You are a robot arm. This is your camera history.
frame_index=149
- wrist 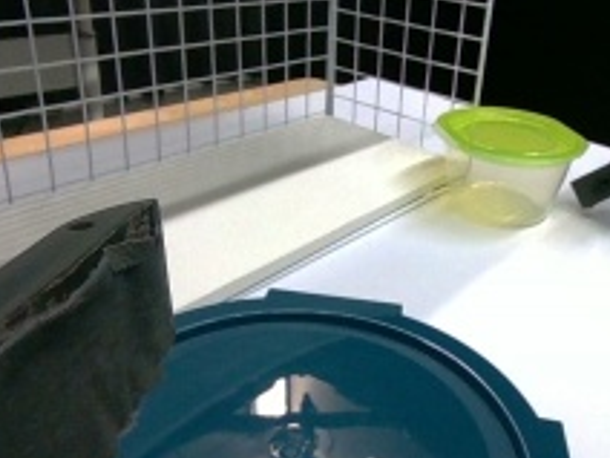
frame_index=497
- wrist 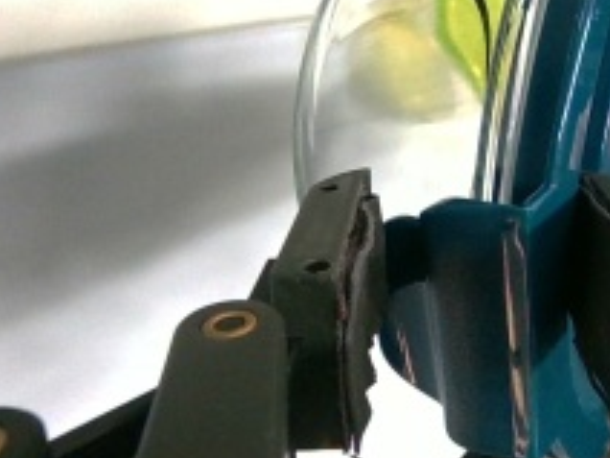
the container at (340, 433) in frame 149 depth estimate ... 7 inches.
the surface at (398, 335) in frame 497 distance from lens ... 5 inches.
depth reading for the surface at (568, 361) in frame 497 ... 4 inches.
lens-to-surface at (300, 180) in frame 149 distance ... 18 inches.
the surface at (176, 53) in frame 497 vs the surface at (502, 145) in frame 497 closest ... The surface at (502, 145) in frame 497.
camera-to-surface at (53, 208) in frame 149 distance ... 16 inches.
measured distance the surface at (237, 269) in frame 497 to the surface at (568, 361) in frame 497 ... 8 inches.
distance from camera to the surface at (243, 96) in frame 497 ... 12 inches.
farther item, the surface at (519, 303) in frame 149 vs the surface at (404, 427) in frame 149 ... The surface at (519, 303) in frame 149.
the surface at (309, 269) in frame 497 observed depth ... 3 inches.
